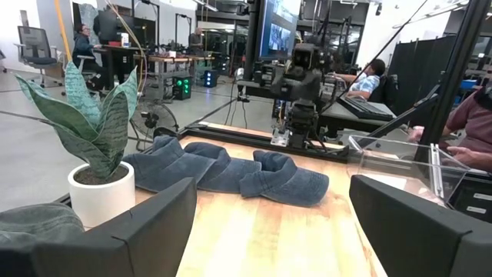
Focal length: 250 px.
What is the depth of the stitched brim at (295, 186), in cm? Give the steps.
Physical size ≈ 7.8 cm
Edge pixels: (291, 204), (300, 168)
Size in the image = √((300 - 291)² + (204 - 168)²) = 37 px
Distance = focal length · physical size / size in the image = 250 · 7.8 / 37 = 52.7 cm
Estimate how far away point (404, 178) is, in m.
0.59
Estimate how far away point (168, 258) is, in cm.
7.9
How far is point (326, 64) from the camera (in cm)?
60.3
